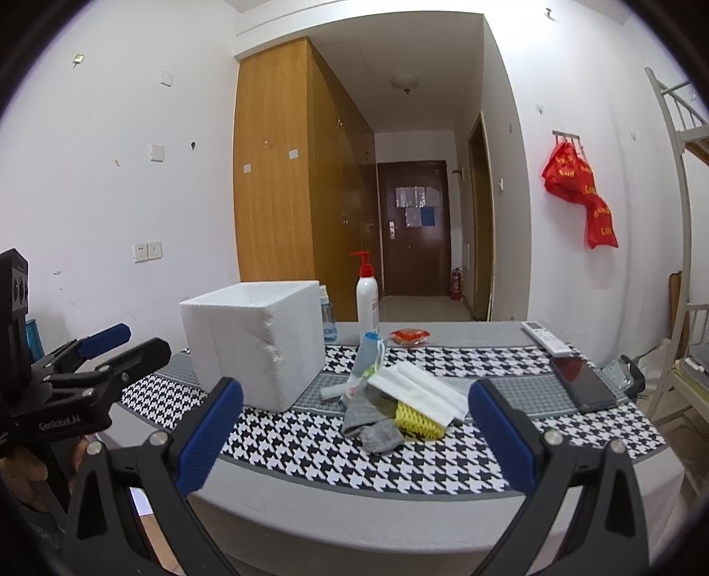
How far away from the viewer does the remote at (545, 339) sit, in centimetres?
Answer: Approx. 47.1 centimetres
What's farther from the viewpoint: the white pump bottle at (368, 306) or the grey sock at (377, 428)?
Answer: The white pump bottle
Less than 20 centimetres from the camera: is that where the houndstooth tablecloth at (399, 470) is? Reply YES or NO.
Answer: NO
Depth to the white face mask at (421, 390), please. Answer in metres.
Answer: Approx. 0.334 metres
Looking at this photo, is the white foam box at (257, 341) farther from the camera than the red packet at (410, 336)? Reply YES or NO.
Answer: NO
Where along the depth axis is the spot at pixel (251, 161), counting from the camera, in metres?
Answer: Approx. 1.586 metres
